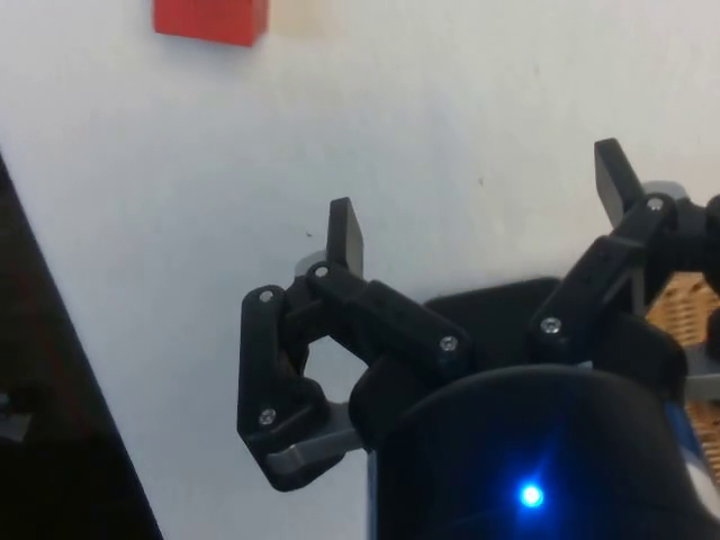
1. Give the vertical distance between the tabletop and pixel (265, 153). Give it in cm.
Its height is 0.0 centimeters.
